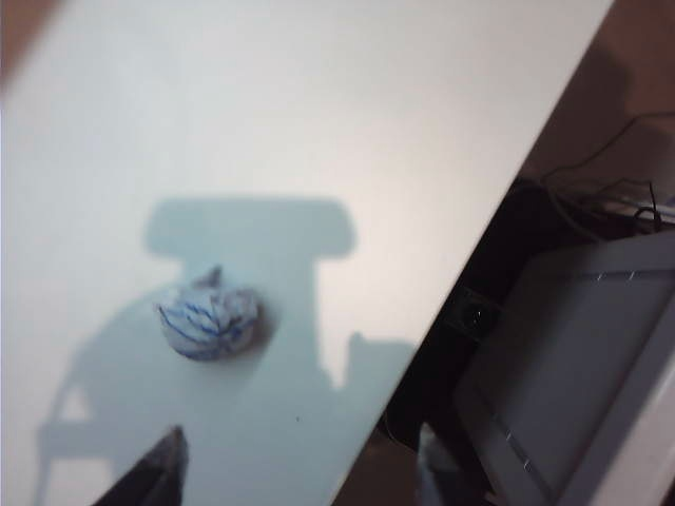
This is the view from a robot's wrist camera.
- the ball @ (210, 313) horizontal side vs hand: left
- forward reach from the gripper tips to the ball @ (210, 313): 9 cm
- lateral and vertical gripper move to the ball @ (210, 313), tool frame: left 4 cm / down 3 cm
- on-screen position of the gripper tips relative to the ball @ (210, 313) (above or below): below
